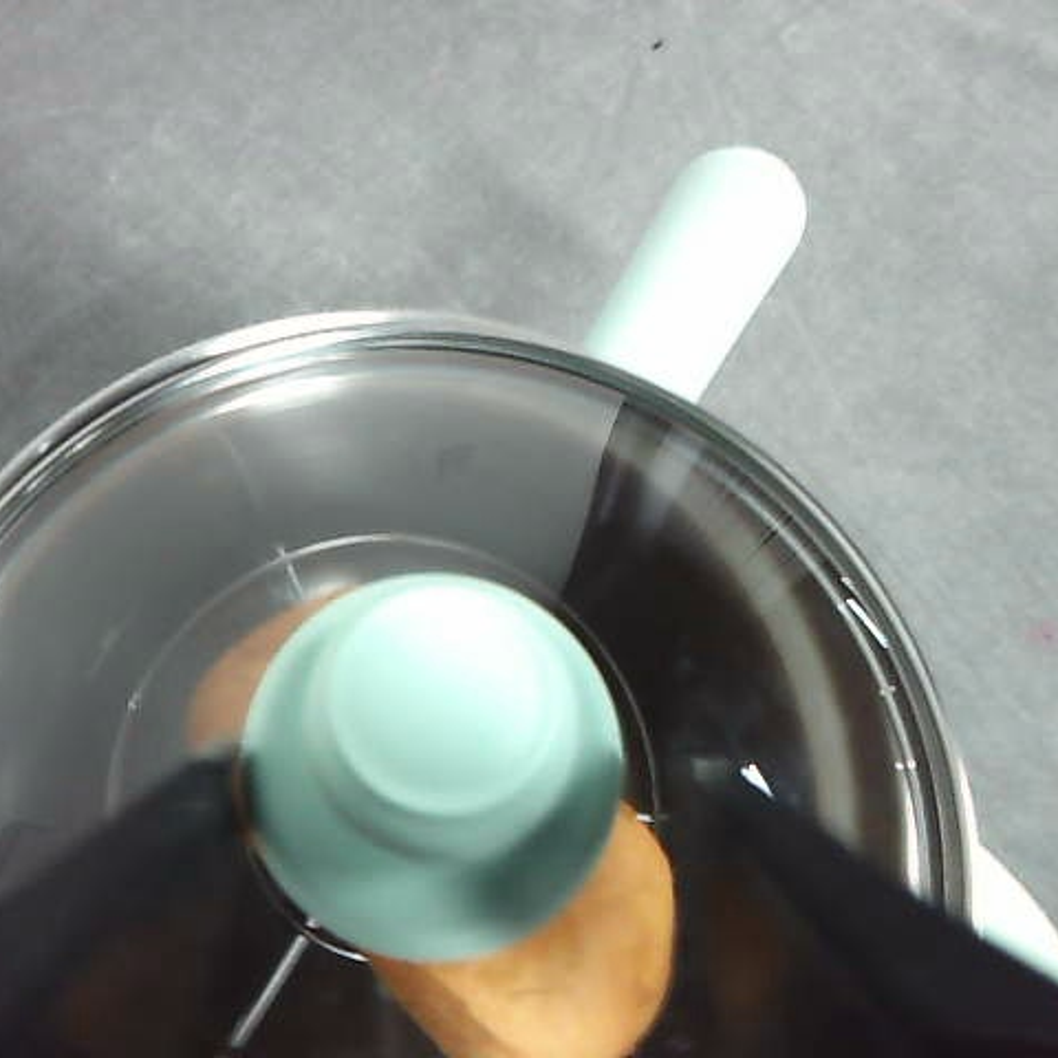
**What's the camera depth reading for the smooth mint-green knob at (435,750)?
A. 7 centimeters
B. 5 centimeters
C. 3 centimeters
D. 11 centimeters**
D. 11 centimeters

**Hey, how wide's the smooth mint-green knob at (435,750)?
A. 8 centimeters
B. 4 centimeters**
B. 4 centimeters

